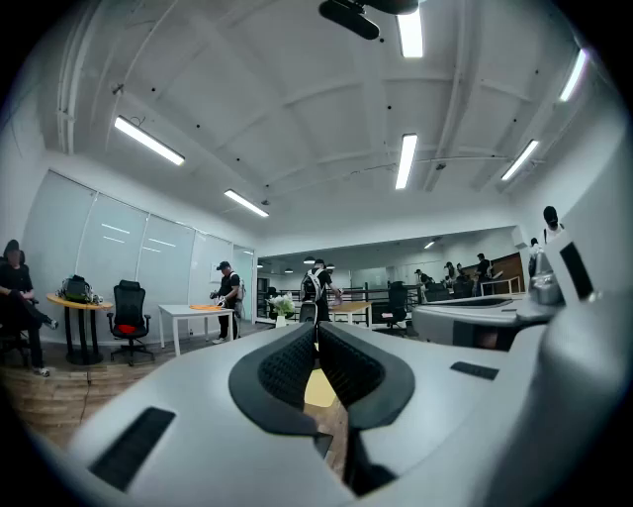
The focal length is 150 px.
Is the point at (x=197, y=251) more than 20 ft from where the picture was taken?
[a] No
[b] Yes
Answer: a
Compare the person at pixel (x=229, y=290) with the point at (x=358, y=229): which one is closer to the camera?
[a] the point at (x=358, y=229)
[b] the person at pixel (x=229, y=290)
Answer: b
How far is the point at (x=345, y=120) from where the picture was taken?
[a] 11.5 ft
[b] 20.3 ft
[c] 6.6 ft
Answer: c
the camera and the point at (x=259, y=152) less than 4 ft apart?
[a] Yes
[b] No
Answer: b
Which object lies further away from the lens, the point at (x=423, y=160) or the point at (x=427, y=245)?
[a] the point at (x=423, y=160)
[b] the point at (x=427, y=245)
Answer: b
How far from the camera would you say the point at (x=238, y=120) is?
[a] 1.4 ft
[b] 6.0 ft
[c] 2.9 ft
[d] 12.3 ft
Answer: b
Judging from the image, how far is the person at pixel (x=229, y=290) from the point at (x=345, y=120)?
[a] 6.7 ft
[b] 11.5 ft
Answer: b
